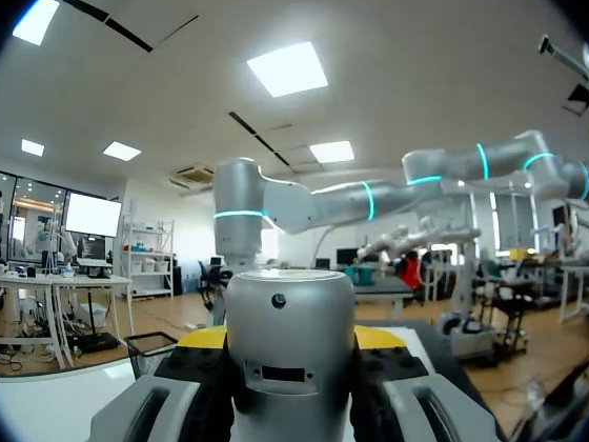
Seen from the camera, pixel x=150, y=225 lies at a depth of 172.1 inches.
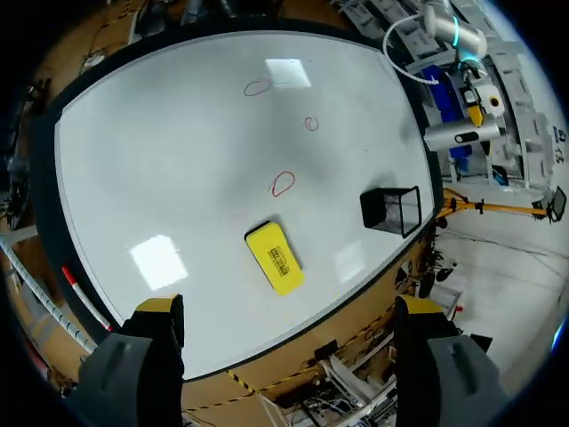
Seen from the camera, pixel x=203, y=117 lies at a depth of 8.7 inches.
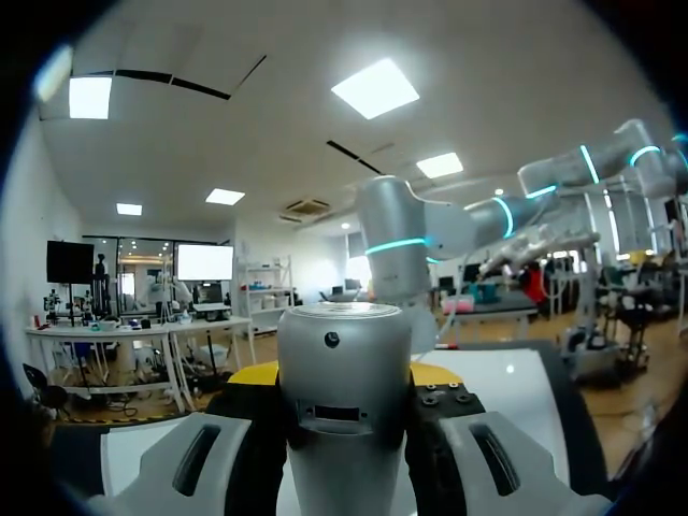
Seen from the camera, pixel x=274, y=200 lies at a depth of 154.6 inches.
